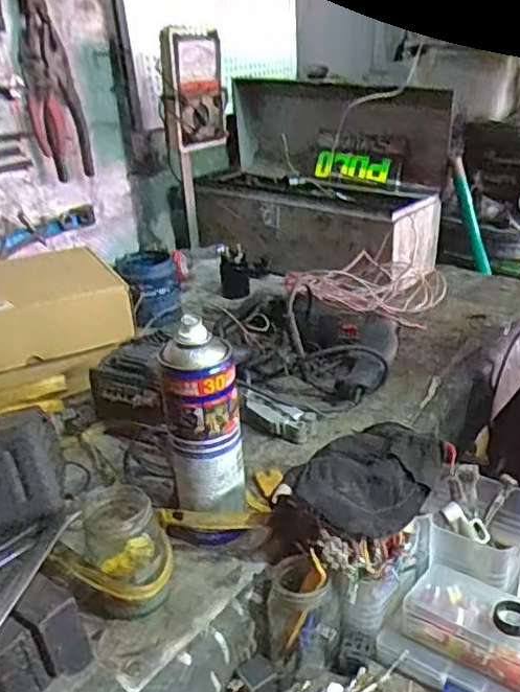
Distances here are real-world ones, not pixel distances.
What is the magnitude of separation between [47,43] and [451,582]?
3.093 feet

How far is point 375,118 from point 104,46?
19.83 inches

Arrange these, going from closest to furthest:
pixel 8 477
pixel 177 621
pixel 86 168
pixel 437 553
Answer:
pixel 8 477, pixel 177 621, pixel 437 553, pixel 86 168

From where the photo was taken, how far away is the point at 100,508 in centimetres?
55.2

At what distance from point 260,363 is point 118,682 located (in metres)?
0.53

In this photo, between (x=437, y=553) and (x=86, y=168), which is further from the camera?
(x=86, y=168)

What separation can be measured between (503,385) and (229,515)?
1.877 feet

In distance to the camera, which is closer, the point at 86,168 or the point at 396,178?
the point at 86,168

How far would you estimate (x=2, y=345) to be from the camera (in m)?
0.84

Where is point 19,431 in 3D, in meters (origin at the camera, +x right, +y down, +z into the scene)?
(-0.176, 0.064, 0.493)

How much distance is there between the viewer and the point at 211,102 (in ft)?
3.89

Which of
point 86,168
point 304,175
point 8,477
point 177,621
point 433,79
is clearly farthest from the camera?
point 304,175

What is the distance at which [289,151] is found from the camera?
1406 mm

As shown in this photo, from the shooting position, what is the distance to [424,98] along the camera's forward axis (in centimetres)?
129.3

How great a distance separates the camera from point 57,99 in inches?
42.03

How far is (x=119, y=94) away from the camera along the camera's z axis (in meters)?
1.20

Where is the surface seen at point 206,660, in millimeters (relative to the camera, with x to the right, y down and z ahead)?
(-46, 265, 530)

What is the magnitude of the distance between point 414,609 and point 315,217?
2.605ft

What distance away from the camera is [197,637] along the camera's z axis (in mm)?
531

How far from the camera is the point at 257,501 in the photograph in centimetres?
68.7

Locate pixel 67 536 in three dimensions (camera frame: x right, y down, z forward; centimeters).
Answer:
(-19.3, 19.2, 65.4)

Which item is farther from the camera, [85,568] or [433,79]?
[433,79]

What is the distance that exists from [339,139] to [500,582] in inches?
39.49
